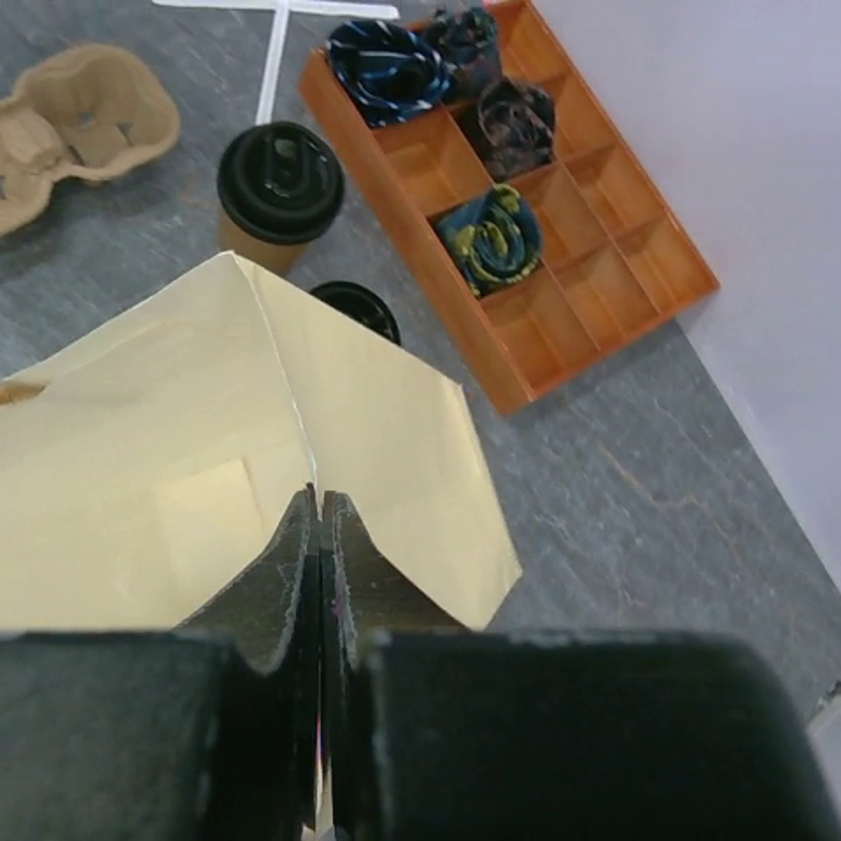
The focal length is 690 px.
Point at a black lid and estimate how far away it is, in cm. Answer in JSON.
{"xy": [277, 174], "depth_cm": 45.7}
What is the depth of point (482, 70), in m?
0.584
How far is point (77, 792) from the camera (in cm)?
3.0
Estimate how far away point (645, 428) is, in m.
0.628
